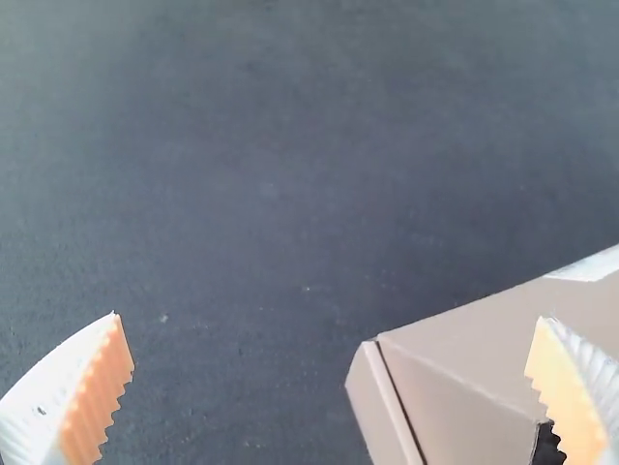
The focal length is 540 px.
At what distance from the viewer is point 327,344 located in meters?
0.323

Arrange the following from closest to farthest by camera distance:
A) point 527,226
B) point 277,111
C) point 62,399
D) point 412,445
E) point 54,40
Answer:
point 62,399
point 412,445
point 527,226
point 277,111
point 54,40

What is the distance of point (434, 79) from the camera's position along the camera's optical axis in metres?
0.450

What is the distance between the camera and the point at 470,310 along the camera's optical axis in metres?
0.242

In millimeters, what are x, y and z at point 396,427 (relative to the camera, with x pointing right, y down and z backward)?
(27, 80, -217)

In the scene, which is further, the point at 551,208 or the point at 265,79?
the point at 265,79

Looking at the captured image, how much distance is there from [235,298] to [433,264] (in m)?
0.134

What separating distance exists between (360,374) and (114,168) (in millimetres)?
248

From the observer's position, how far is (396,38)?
1.562 ft

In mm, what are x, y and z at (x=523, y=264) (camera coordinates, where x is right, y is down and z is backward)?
(137, 16, -363)

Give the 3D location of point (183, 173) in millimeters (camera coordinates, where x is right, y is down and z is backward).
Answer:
(-110, -50, -377)

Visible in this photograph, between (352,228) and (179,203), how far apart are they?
0.403 ft

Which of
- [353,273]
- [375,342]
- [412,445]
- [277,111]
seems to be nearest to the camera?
[412,445]

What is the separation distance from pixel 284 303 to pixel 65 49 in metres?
0.354

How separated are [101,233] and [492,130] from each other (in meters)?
0.322

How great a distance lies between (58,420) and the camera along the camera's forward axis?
85 millimetres

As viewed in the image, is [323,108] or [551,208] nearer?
[551,208]

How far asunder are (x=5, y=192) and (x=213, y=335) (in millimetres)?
221

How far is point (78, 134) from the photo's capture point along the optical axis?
389 millimetres

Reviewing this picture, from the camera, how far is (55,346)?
302 mm

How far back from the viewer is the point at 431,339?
0.734ft

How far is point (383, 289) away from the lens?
0.345 meters

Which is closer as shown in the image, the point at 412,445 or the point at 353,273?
the point at 412,445
